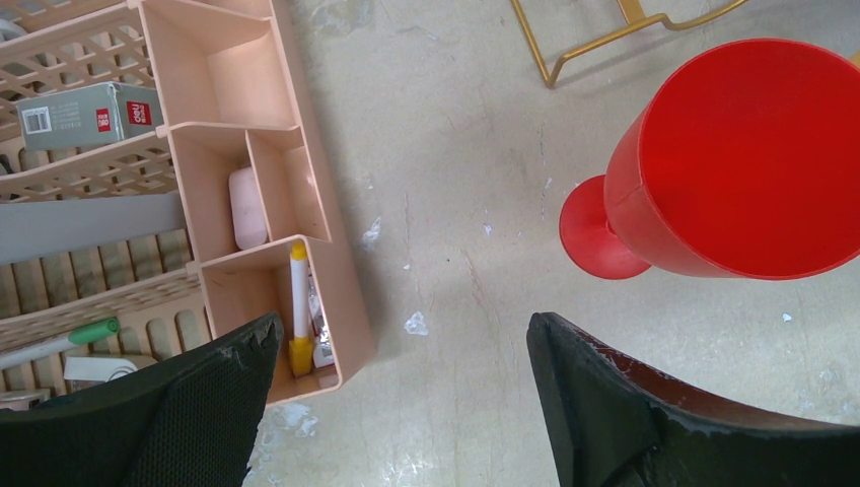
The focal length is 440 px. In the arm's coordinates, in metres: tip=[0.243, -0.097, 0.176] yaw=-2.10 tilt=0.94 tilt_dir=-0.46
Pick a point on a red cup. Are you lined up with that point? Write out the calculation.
Red cup: pixel (724, 198)
Spot straight below the gripper: (446, 308)
Error right in the picture ≈ 0.144 m
Error up in the picture ≈ 0.057 m
Picture right, in the arm's axes = (cos(yaw), sin(yaw)) = (cos(-2.10), sin(-2.10)) = (-0.505, -0.863)
Picture up, in the arm's axes = (-sin(yaw), cos(yaw)) = (0.863, -0.505)
Move = error right × picture right + error up × picture up = 0.144 × (-0.505, -0.863) + 0.057 × (0.863, -0.505) = (-0.024, -0.153) m
New position = tip + move = (0.243, -0.097) + (-0.024, -0.153) = (0.219, -0.250) m
Length of the move = √((-0.024)² + (-0.153)²) = 0.155 m
Lined up (within 0.02 m)? 0.155 ≥ 0.02, so no
